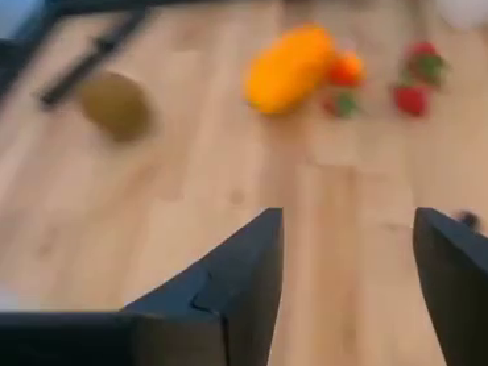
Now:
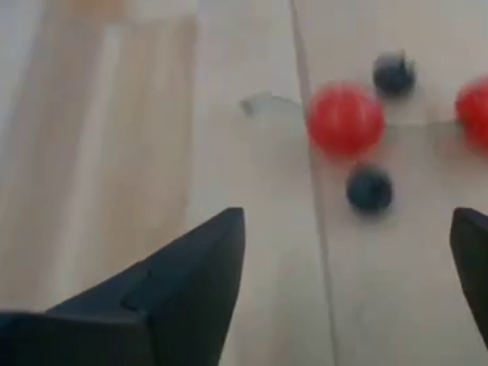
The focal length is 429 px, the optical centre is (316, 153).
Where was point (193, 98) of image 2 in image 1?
[357, 216]
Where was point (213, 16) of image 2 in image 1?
[364, 168]
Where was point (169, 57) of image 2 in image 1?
[342, 190]
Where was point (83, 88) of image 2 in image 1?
[295, 203]
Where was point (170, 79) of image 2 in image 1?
[344, 204]
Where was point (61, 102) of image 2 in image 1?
[284, 209]
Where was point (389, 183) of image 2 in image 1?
hidden
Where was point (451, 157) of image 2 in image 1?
out of view
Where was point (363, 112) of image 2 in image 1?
hidden
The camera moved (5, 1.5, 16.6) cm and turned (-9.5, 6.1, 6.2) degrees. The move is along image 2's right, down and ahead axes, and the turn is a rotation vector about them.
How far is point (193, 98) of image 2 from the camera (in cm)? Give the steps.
In image 1: (357, 216)
Lens distortion: small
Corrected for the turn = (357, 216) rotated by (9.5, -6.1, -6.2) degrees = (314, 142)
Disparity in x = 314 - 193 = 121 px
Pixels from centre = 314 - 316 = -2 px
Depth = (focal length × move right - pixels from centre × move ahead) / disparity = (429 × 5 - (-2) × 16.6) / 121 = (2145 - (-33.2)) / 121 = 2178.2 / 121 = 18.0 cm
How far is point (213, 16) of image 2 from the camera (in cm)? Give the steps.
In image 1: (364, 168)
Lens distortion: small
Corrected for the turn = (364, 168) rotated by (9.5, -6.1, -6.2) degrees = (316, 94)
Disparity in x = 316 - 213 = 103 px
Pixels from centre = 316 - 316 = 0 px
Depth = (focal length × move right - pixels from centre × move ahead) / disparity = (429 × 5 - 0 × 16.6) / 103 = (2145 - 0) / 103 = 2145 / 103 = 20.8 cm
